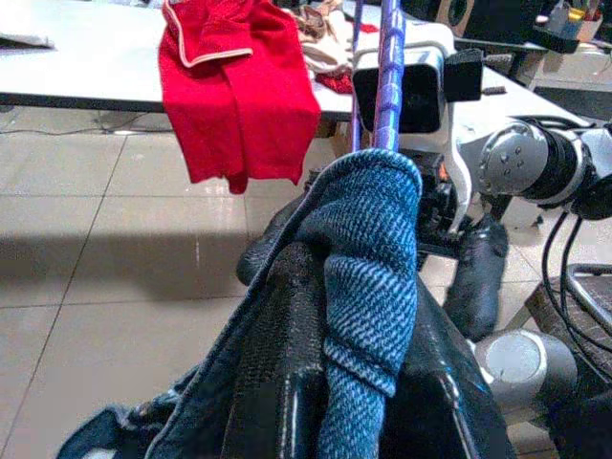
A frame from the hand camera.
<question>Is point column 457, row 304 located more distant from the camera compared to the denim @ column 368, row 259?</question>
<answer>yes</answer>
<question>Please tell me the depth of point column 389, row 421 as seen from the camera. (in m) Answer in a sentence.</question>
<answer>Its depth is about 0.061 m.</answer>
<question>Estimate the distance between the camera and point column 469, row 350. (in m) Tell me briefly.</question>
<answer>Maybe 0.070 m.</answer>
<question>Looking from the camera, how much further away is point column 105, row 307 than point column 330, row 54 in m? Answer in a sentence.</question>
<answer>Point column 105, row 307 is farther by 0.349 m.</answer>
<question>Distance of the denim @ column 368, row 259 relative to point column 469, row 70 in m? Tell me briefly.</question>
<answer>Around 0.150 m, point to point.</answer>
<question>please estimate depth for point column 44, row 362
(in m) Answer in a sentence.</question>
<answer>It's 0.945 m away.</answer>
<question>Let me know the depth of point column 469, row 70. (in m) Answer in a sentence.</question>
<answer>The depth is 0.174 m.</answer>
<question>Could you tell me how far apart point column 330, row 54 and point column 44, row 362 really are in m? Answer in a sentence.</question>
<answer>The distance is about 0.973 m.</answer>
